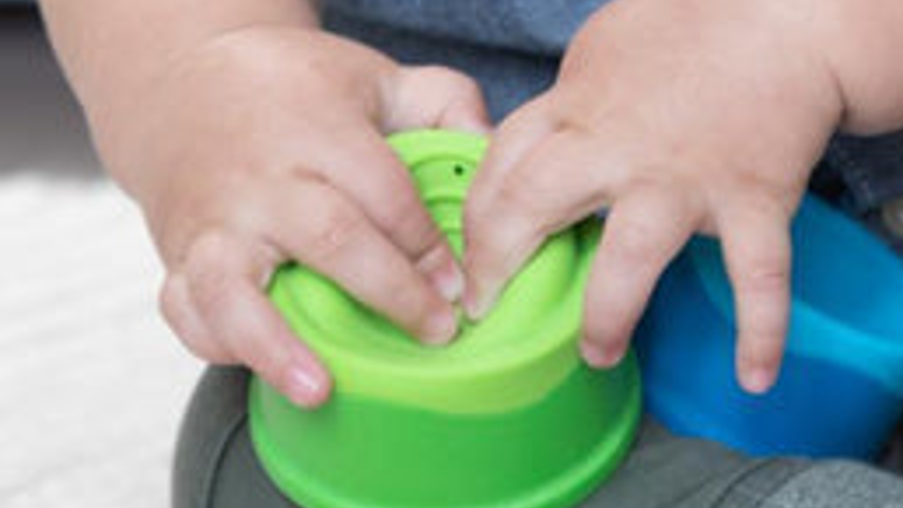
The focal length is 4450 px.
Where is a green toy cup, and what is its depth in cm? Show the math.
Location: (449, 397)
Endpoints: (285, 492), (582, 310)
Apparent size = √((582 − 285)² + (492 − 310)²) = 348 px
Physical size ≈ 6.6 cm
Distance from the camera = focal length × physical size ÷ apparent size = 4450 × 6.6 ÷ 348 = 84.4 cm
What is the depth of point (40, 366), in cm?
117.2
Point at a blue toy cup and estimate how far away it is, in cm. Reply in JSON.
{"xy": [824, 359], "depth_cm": 89.5}
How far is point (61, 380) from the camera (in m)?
1.16
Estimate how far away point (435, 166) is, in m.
0.87
